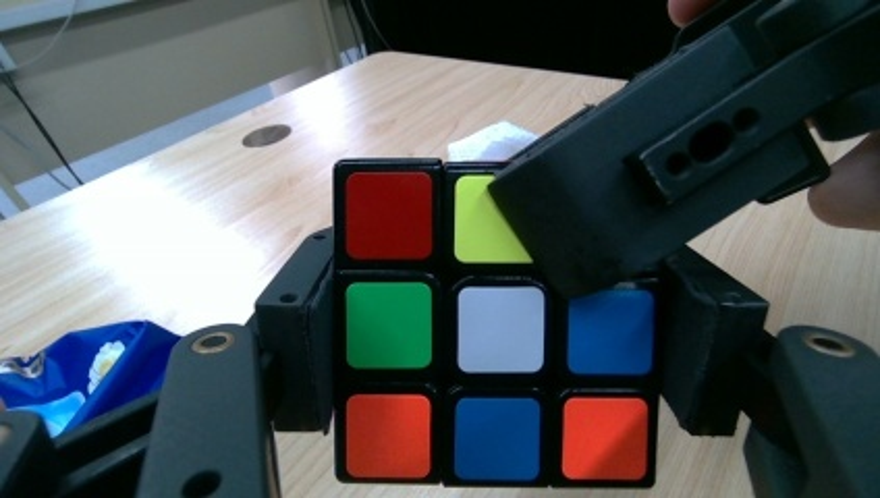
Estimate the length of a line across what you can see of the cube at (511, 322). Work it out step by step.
Actual span ≈ 5.6 cm
Edges: (335, 322), (652, 322)
Span in the image = 652 - 335 = 317 px
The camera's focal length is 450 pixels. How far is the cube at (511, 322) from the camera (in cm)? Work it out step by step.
Depth = focal length · actual span / span in the image = 450 · 5.6 / 317 = 7.9 cm
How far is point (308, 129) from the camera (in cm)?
44.6
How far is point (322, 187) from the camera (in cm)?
35.2
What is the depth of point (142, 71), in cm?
135.1
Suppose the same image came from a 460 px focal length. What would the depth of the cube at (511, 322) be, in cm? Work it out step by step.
Depth = focal length · actual span / span in the image = 460 · 5.6 / 317 = 8.1 cm
